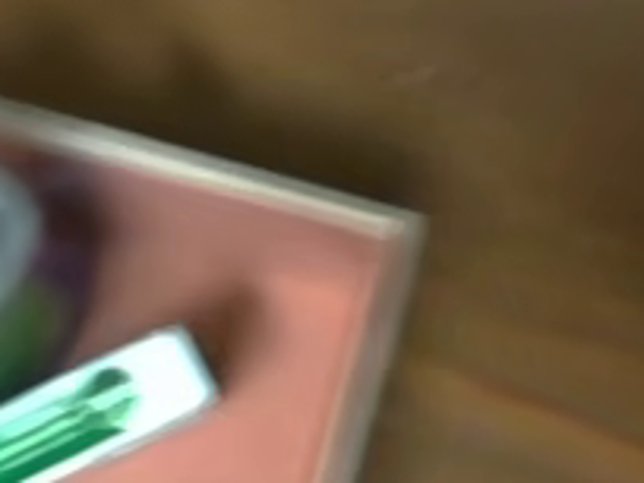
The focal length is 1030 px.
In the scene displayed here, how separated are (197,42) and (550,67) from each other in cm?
11.8

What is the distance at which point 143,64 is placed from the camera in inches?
14.40

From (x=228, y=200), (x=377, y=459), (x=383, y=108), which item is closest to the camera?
(x=228, y=200)

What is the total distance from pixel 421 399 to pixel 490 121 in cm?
9.7

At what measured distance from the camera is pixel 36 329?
0.28 meters

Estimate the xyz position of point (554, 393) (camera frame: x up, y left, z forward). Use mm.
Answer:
(-49, -70, 347)

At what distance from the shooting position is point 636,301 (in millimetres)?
357

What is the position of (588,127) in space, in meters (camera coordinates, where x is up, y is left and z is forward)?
(0.036, -0.083, 0.371)

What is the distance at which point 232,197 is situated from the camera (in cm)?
27.0

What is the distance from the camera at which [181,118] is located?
361 mm

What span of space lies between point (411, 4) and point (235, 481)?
0.17m

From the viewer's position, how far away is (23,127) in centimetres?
26.5

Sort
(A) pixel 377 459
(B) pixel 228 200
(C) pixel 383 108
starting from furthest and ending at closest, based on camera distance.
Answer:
(C) pixel 383 108 → (A) pixel 377 459 → (B) pixel 228 200

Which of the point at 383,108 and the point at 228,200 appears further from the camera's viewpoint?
the point at 383,108

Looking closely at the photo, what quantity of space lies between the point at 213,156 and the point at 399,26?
0.08m

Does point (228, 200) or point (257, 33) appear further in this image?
point (257, 33)

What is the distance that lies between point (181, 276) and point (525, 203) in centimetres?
11.4

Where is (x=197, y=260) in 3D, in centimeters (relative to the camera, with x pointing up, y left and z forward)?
(-0.6, 4.2, 34.7)

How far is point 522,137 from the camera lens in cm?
36.9

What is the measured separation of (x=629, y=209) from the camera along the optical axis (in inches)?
14.36

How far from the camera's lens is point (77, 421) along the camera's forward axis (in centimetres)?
27.1

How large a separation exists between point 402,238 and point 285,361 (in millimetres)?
91
